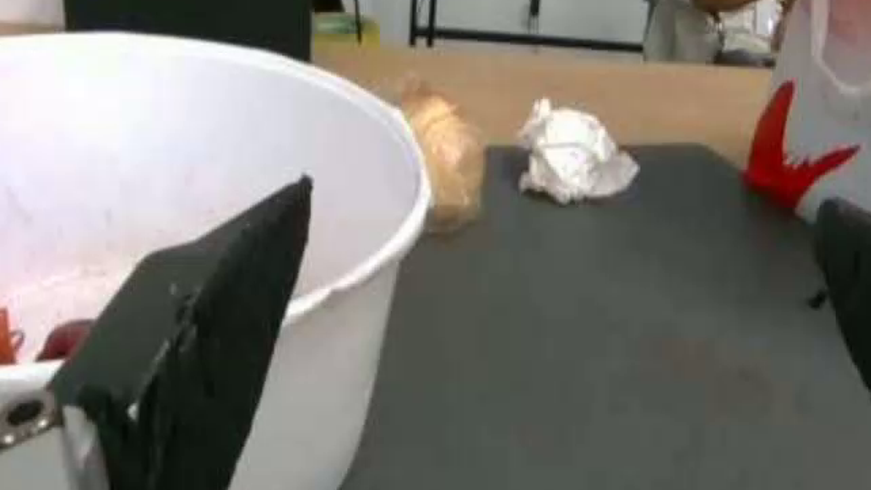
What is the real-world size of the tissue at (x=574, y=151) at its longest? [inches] That's around 4 in.
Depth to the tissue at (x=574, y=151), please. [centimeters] Maybe 50 cm.
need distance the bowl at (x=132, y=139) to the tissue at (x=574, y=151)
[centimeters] Somewhere around 30 cm.
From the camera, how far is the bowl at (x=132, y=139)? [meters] The camera is 0.32 m from the bowl at (x=132, y=139).
